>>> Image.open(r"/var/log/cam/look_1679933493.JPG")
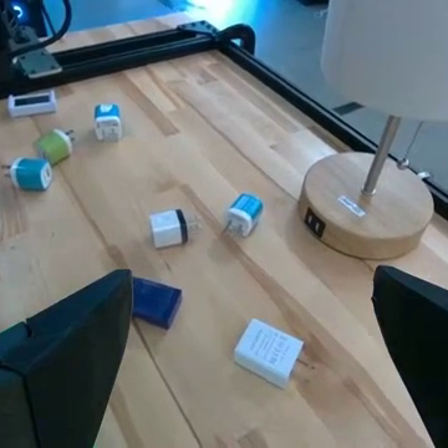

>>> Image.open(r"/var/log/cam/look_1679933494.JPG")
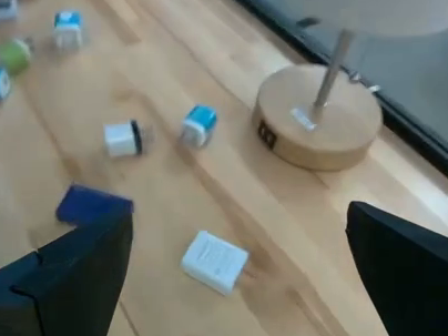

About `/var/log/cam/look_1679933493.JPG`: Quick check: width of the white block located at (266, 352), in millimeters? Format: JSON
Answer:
{"result_mm": 47}
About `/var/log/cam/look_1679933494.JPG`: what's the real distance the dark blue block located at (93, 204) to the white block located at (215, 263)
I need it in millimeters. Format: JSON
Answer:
{"result_mm": 122}
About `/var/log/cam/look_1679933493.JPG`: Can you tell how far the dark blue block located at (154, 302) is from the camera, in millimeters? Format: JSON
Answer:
{"result_mm": 354}
